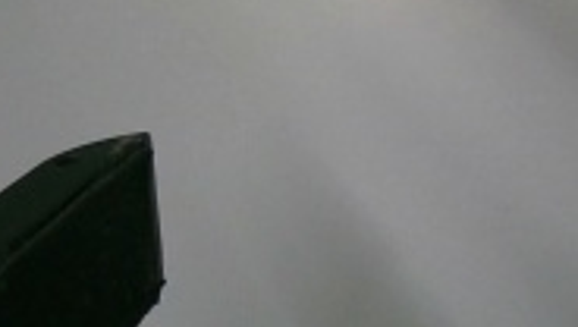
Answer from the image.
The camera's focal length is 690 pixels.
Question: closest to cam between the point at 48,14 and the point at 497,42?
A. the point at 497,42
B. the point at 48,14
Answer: A.

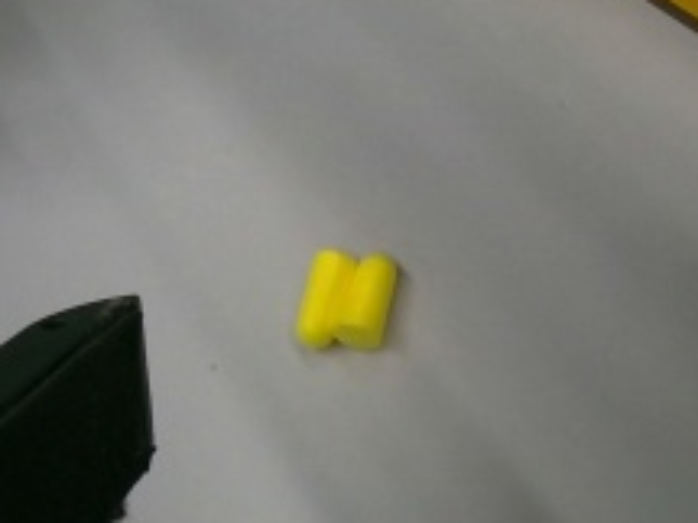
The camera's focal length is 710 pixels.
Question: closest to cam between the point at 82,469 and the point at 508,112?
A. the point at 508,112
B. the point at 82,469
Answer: B.

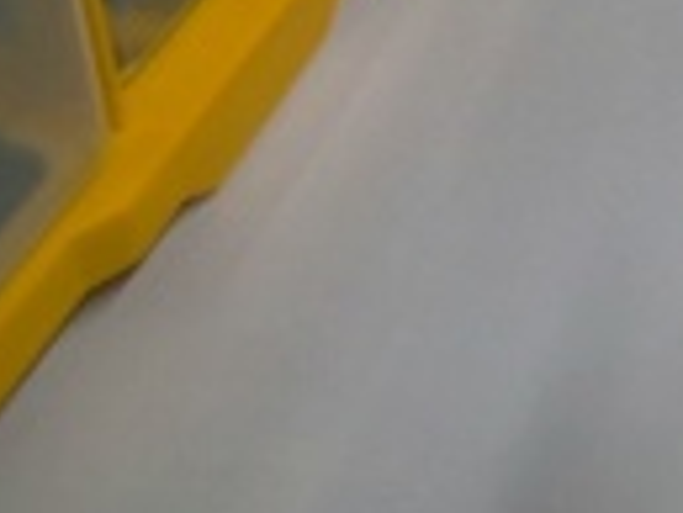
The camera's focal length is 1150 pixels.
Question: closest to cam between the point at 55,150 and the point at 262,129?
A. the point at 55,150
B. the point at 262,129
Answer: A.

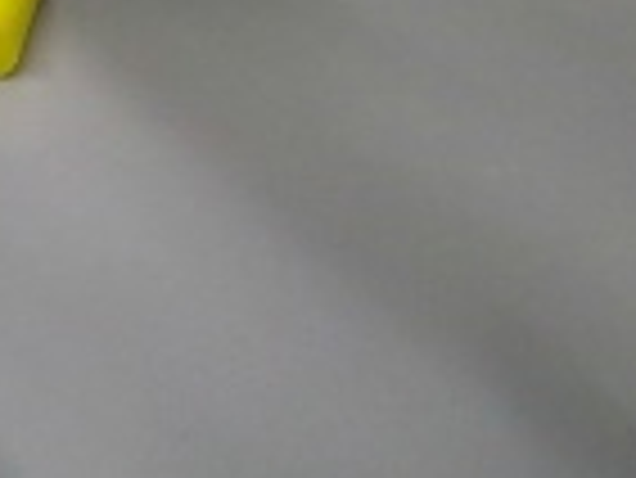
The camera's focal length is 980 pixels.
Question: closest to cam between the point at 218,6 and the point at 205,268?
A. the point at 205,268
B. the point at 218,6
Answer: A.

